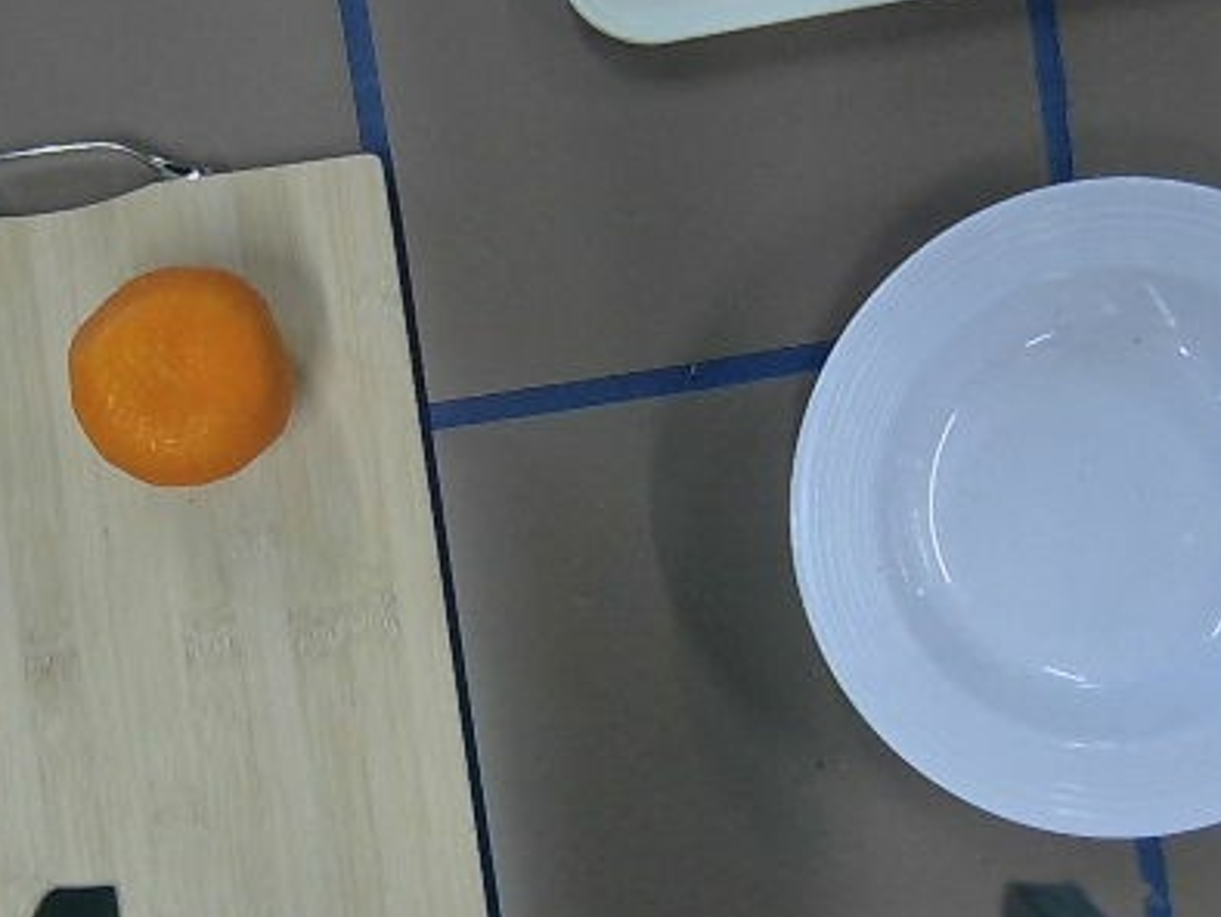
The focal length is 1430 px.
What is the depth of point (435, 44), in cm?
51.5
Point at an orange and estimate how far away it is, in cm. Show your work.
Position in the image: (181, 373)
Edges: (81, 427), (277, 328)
Span in pixels = sqrt((277 - 81)^2 + (427 - 328)^2) = 220 px
Actual span: about 7.0 cm
Depth = focal length * actual span / span in pixels = 1430 * 7.0 / 220 = 45.5 cm
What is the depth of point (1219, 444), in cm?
51.1
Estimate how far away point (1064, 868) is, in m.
0.524
